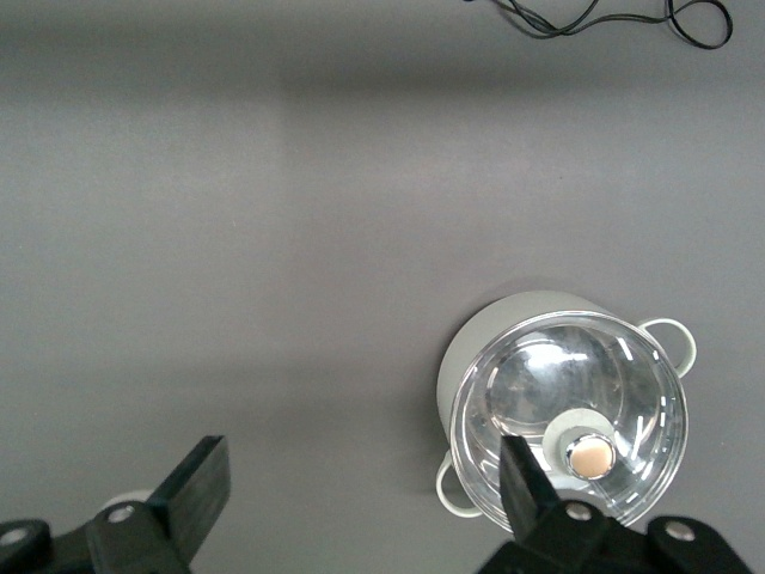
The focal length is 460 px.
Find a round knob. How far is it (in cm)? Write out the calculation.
Pixel: (591, 455)
Endpoints: (565, 456), (614, 456)
Apparent size = 614 - 565 = 49 px
True size ~ 4.5 cm
Depth = focal length * true size / apparent size = 460 * 4.5 / 49 = 42.2 cm
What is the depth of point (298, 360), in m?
0.591
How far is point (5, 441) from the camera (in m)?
0.609
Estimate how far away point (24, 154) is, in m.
0.560
